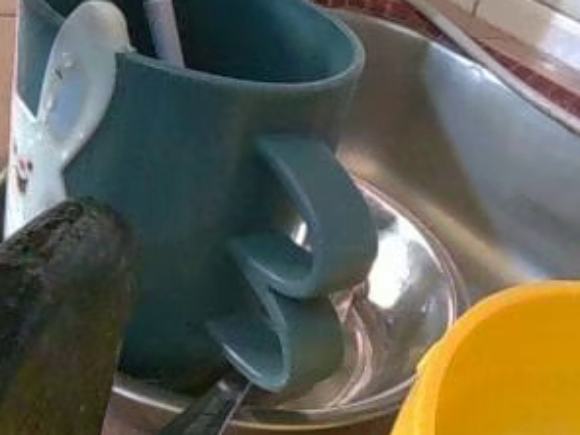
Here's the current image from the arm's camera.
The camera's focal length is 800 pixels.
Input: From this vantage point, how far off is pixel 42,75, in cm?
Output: 17.1 cm.
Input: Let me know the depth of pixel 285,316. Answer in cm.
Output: 16.9 cm.
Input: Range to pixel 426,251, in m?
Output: 0.258 m.
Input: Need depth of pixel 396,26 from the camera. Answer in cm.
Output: 64.5 cm.
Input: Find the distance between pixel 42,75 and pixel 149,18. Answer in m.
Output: 0.045 m.
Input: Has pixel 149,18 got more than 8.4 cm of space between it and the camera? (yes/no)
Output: Yes.
